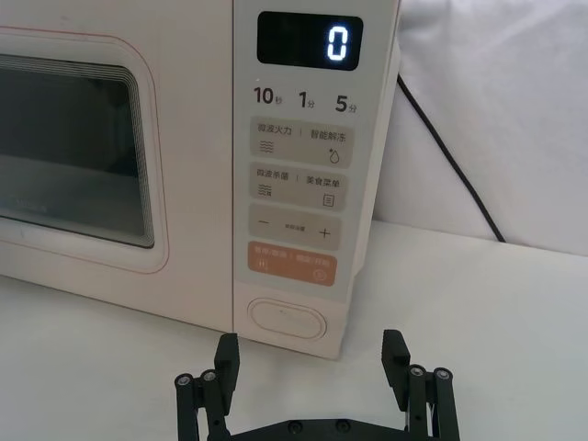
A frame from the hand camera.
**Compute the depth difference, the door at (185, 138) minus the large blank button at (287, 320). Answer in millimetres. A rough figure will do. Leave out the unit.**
-37

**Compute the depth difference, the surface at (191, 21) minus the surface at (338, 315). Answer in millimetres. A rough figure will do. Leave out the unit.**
-53

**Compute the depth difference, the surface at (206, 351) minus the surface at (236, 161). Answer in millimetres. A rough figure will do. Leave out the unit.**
62

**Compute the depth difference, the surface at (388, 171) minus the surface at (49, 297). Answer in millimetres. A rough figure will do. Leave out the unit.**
172

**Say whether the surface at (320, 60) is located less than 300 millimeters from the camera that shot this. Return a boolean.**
True

